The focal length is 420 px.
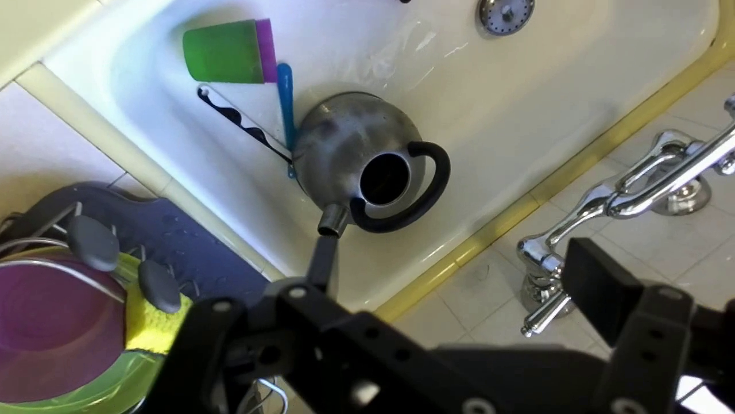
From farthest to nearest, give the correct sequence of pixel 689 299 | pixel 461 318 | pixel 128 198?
pixel 461 318, pixel 128 198, pixel 689 299

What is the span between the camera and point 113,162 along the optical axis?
1.300ft

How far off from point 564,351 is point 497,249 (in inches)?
21.41

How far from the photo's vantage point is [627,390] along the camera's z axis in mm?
72

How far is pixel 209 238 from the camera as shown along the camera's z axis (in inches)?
17.61

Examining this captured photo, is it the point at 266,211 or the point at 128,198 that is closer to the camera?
the point at 128,198

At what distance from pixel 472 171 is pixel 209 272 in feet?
1.381

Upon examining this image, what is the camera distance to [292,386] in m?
0.113

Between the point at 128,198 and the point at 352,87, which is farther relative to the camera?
the point at 352,87

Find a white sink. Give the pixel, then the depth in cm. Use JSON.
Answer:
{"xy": [552, 103], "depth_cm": 68.8}

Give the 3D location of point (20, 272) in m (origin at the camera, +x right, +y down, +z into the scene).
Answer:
(-0.289, 0.053, 0.350)

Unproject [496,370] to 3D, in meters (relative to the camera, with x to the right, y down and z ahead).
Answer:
(0.027, 0.034, 0.089)

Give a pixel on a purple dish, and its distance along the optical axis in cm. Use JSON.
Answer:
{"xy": [51, 322], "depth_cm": 37.0}

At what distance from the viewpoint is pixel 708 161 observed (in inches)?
16.11

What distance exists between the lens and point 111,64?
0.388m

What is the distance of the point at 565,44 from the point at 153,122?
25.70 inches

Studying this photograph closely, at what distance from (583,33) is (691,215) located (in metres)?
0.371

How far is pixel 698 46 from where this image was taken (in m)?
0.626

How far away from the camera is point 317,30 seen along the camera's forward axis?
1.869 ft
